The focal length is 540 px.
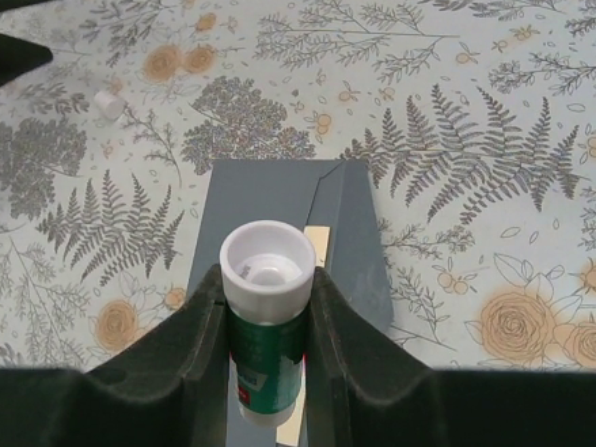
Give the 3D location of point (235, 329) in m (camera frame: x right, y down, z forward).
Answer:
(-0.014, 0.024, 0.121)

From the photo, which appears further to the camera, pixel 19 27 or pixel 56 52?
pixel 19 27

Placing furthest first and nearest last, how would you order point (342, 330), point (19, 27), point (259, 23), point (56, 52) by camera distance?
1. point (19, 27)
2. point (56, 52)
3. point (259, 23)
4. point (342, 330)

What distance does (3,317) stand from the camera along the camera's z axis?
462mm

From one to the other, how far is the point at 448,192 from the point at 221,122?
19.3cm

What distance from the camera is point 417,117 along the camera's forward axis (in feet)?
1.246

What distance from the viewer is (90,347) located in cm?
42.1

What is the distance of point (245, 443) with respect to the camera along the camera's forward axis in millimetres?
354

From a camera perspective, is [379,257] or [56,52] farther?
[56,52]

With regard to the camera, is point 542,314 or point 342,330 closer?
point 342,330

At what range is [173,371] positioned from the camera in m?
0.078

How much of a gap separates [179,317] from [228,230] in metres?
0.304

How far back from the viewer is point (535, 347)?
12.35 inches

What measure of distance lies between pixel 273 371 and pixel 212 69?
37.7cm

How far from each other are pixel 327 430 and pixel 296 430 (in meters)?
0.273

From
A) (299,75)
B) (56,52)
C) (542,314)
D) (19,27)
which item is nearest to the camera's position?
(542,314)

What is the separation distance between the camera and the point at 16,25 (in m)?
0.582

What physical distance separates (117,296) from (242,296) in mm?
346

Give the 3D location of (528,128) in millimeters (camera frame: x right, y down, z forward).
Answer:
(150, -62, 351)

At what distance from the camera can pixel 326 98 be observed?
0.410 metres

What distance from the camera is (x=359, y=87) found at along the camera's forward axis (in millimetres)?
404

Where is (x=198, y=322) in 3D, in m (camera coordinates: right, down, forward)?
(-0.019, 0.019, 0.102)

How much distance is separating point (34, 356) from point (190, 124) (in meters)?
0.234
